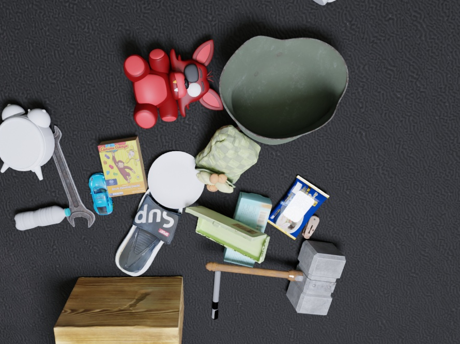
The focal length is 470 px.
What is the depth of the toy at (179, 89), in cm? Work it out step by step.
Edge pixels: (123, 70), (213, 51)
Real size across the view ≈ 19.8 cm
Size in the image = √((213 − 123)² + (70 − 51)²) = 92 px
Depth = focal length × real size / size in the image = 470 × 19.8 / 92 = 101.2 cm
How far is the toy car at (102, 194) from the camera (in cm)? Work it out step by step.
Edge pixels: (96, 172), (106, 215)
Real size across the view ≈ 10.5 cm
Size in the image = √((106 − 96)² + (215 − 172)²) = 44 px
Depth = focal length × real size / size in the image = 470 × 10.5 / 44 = 112.2 cm
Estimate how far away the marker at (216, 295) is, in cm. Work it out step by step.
Edge pixels: (217, 271), (214, 319)
Real size across the view ≈ 12.5 cm
Size in the image = √((217 − 214)² + (319 − 271)²) = 48 px
Depth = focal length × real size / size in the image = 470 × 12.5 / 48 = 122.4 cm
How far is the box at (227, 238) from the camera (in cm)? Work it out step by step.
Edge pixels: (184, 211), (267, 249)
Real size across the view ≈ 20.8 cm
Size in the image = √((267 − 184)² + (249 − 211)²) = 91 px
Depth = focal length × real size / size in the image = 470 × 20.8 / 91 = 107.4 cm
